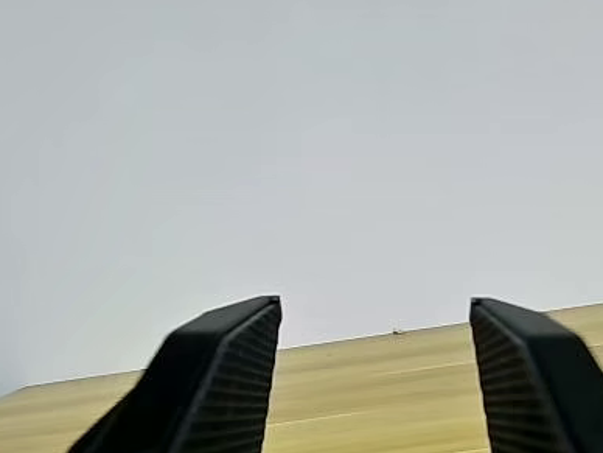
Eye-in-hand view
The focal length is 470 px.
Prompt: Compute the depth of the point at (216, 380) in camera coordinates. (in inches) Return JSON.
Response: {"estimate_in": 2.7}

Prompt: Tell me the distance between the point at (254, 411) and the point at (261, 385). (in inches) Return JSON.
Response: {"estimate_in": 0.2}

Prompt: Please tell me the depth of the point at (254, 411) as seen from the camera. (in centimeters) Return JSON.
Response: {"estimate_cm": 8.5}

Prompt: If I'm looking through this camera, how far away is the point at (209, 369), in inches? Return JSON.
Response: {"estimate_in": 2.6}

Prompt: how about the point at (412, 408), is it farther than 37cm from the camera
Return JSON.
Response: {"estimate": true}

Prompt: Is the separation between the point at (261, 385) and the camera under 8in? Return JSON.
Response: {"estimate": true}

